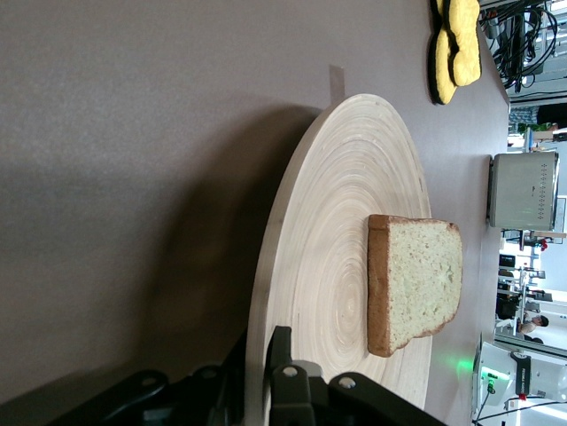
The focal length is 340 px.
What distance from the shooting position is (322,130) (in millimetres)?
184

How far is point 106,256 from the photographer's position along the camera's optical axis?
4.99 inches

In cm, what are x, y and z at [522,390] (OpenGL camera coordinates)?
(72.1, -52.8, -104.1)

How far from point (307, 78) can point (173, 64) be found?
0.109m

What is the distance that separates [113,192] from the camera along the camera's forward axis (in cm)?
12.8

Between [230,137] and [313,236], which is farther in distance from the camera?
[313,236]

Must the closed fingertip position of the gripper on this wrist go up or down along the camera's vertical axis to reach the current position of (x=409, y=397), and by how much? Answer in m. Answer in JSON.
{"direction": "down", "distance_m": 0.118}

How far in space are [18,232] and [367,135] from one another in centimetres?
20.7

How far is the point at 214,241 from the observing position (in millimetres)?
170

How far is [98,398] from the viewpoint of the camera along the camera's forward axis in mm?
104

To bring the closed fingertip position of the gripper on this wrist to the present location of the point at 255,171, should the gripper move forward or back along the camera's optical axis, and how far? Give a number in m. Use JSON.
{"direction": "forward", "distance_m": 0.028}

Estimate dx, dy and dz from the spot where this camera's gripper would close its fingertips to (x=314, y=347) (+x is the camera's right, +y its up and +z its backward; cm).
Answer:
(2.8, -2.3, -5.9)

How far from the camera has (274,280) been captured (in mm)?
139

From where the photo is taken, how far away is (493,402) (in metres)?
1.065

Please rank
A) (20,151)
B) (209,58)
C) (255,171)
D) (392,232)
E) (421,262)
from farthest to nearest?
(421,262) > (392,232) > (255,171) > (209,58) > (20,151)

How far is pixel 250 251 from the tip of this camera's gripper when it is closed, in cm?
5.2

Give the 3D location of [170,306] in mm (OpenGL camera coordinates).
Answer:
(-51, -40, -151)

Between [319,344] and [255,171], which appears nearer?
[255,171]

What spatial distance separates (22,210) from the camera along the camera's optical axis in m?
0.105

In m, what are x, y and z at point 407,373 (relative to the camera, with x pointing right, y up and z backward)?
(0.123, -0.157, -0.344)

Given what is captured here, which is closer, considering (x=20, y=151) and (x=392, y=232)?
(x=20, y=151)

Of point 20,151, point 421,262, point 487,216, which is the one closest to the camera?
point 20,151

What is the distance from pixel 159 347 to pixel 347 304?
0.155 m

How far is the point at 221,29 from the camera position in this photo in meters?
0.166

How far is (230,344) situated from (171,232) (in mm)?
73

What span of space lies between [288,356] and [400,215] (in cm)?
22.2

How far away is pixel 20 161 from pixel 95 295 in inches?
2.02
